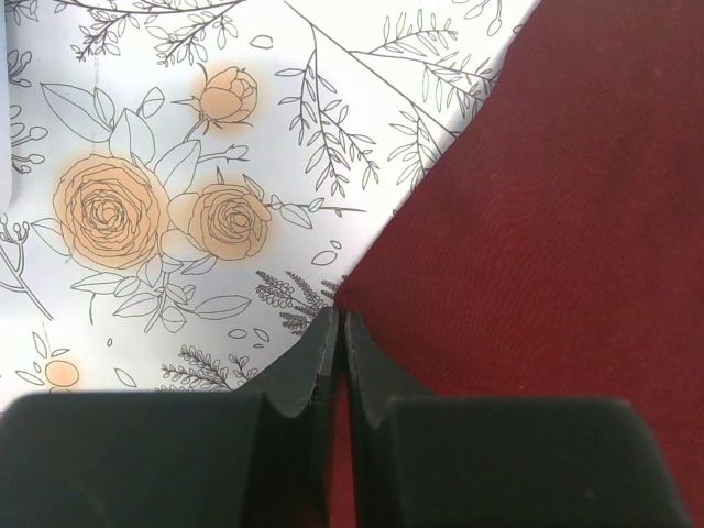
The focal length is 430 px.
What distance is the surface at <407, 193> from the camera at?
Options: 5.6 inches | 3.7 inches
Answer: 5.6 inches
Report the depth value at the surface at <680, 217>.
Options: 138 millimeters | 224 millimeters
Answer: 138 millimeters
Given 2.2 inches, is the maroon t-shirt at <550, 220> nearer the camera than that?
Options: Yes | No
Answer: No
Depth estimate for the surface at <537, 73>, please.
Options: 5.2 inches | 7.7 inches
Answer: 5.2 inches
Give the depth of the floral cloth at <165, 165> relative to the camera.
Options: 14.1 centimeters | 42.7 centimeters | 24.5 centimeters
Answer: 14.1 centimeters
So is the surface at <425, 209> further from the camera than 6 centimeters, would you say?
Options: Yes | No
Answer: Yes
